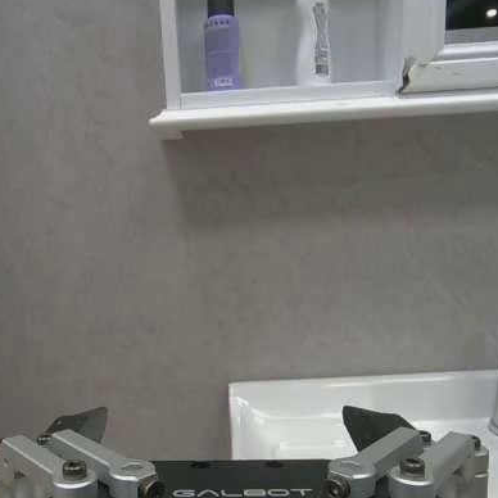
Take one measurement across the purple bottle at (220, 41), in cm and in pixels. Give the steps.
True size: about 4.1 cm
Opposite edges: (205, 42), (239, 40)
Size in the image = sqrt((239 - 205)^2 + (42 - 40)^2) = 34 px
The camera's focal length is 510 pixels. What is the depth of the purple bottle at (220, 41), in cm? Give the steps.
Depth = focal length * true size / size in the image = 510 * 4.1 / 34 = 61.5 cm
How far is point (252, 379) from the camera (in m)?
0.79
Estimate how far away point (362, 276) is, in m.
0.75
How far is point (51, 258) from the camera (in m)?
0.76
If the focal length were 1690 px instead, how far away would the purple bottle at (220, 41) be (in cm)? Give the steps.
Depth = focal length * true size / size in the image = 1690 * 4.1 / 34 = 203.8 cm
